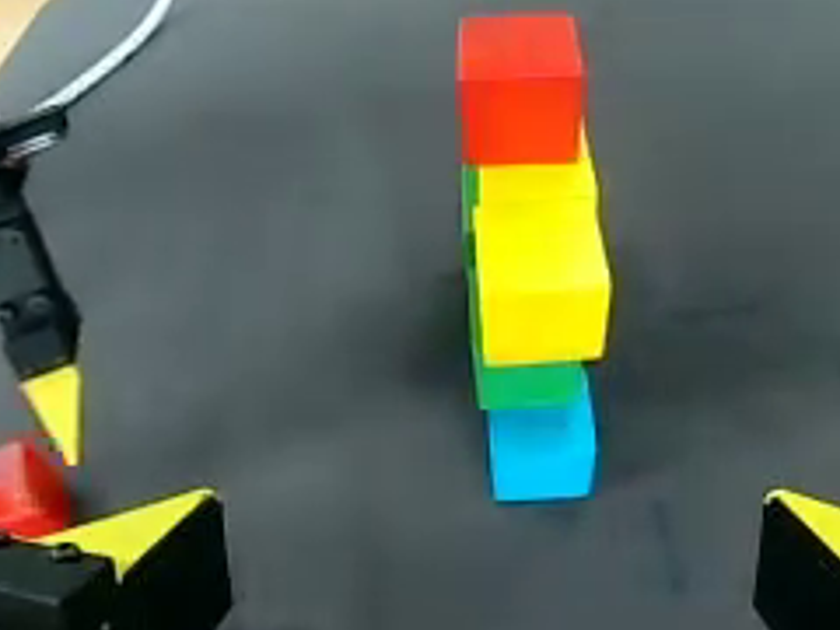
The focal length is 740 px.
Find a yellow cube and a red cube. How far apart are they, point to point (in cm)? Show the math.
Yellow cube: at (540, 253), depth ~ 17.5 cm
Red cube: at (516, 61), depth ~ 18.0 cm
Gap across the image ~ 4.8 cm
Depth gap = 18.0 - 17.5 = 0.5 cm
Total distance = sqrt(gap across the image**2 + depth gap**2) = sqrt(4.8**2 + 0.5**2) = 4.8 cm
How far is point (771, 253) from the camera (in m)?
0.290
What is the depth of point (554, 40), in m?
0.185
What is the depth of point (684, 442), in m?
0.232
